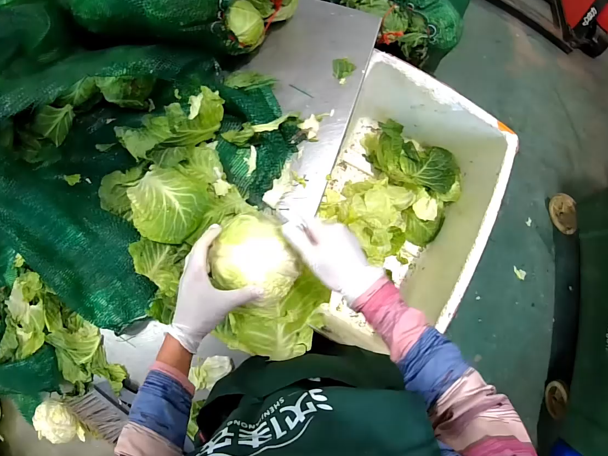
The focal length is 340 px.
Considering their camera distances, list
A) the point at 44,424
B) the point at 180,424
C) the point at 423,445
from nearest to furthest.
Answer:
the point at 423,445 < the point at 180,424 < the point at 44,424

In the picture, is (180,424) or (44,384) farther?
(44,384)

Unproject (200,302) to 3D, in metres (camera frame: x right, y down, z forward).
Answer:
(-0.128, 0.092, 0.396)

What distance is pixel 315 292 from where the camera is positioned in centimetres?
54.8

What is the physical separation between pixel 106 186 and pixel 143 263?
0.668 feet

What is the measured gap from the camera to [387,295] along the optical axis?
0.395 m

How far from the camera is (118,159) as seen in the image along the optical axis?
1.935 ft

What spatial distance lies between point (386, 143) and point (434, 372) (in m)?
0.734

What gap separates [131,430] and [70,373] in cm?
39.5

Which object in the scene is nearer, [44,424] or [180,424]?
[180,424]

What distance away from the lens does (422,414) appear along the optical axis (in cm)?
24.2

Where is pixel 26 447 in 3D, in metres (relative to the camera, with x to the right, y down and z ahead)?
(-0.700, 0.564, 0.502)

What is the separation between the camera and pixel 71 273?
0.479 m

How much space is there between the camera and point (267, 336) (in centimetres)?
54.6

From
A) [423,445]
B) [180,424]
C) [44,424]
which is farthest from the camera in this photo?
[44,424]

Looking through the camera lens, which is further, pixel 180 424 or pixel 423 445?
pixel 180 424

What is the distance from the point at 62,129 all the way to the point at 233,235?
0.469 m

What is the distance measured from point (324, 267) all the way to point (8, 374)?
0.661m

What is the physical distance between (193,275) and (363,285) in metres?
0.215

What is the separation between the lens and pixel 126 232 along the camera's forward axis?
0.539 meters

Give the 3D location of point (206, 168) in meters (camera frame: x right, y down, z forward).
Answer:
(-0.165, -0.106, 0.560)

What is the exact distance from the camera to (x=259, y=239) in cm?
44.8

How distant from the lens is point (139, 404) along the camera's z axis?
315mm
